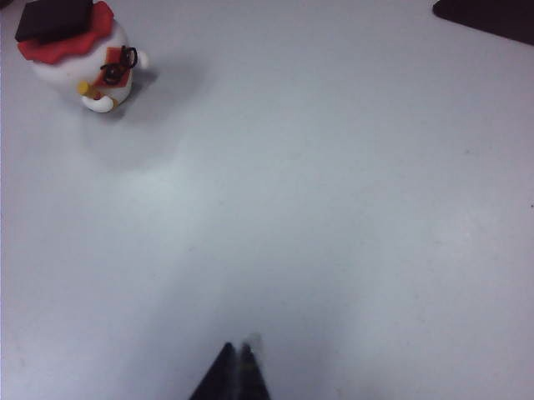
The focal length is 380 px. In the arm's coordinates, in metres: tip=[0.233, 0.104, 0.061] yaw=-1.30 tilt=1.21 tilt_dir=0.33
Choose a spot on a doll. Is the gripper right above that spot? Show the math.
Doll: pixel (79, 54)
Where the gripper would land: (268, 388)
Gap right in the image: about -0.093 m
Gap up in the image: about 0.145 m
Image right, in the arm's axes = (cos(yaw), sin(yaw)) = (cos(-1.30), sin(-1.30)) = (0.267, -0.964)
Image up, in the arm's axes = (-sin(yaw), cos(yaw)) = (0.964, 0.267)
Move = gap right * image right + gap up * image up = -0.093 * (0.267, -0.964) + 0.145 * (0.964, 0.267) = (0.115, 0.128) m
Goal = tip + move = (0.233, 0.104) + (0.115, 0.128) = (0.348, 0.232) m
Distance to move = sqrt(0.115^2 + 0.128^2) = 0.172 m
Lined up (within 0.02 m)? 0.172 >= 0.02, so no
